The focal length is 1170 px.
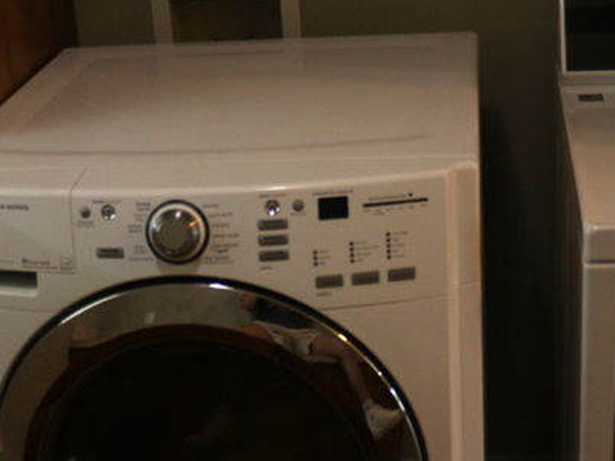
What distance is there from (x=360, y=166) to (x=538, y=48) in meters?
0.77

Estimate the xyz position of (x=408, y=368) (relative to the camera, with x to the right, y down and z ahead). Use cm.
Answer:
(11, 15, 125)

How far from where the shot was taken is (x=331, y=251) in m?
1.21

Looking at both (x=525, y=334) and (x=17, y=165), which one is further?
(x=525, y=334)

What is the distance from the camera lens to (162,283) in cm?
125

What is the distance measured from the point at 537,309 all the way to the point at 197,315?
3.14 feet

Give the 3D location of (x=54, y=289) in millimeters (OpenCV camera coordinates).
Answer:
(-271, 64, 1267)

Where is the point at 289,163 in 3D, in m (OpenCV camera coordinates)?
(-0.02, -0.07, 1.26)

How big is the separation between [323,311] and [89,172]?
293mm

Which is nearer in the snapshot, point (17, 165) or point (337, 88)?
point (17, 165)

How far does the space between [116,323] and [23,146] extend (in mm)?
267

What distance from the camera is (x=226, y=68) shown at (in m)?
1.70

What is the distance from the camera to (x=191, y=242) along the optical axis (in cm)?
121

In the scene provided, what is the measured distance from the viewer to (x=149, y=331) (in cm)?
125

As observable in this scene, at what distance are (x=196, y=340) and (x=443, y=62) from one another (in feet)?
1.98

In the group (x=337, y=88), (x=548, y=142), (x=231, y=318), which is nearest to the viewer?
(x=231, y=318)

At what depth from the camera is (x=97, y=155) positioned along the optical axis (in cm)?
133

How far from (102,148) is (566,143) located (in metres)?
0.59

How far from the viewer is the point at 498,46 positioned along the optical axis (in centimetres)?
189

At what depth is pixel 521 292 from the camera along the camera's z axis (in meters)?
2.03

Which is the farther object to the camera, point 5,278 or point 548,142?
point 548,142

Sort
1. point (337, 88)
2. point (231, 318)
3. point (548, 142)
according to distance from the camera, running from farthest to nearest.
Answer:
point (548, 142)
point (337, 88)
point (231, 318)

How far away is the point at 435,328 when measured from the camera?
124 cm
